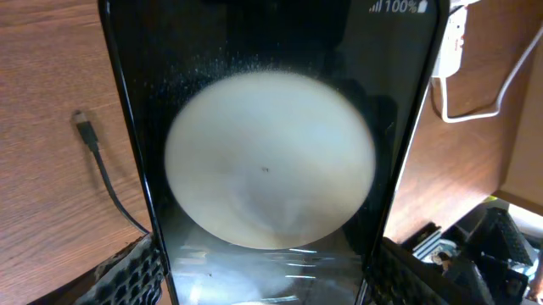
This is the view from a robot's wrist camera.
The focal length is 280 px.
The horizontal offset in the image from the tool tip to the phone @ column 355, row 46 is 2.0 cm right.
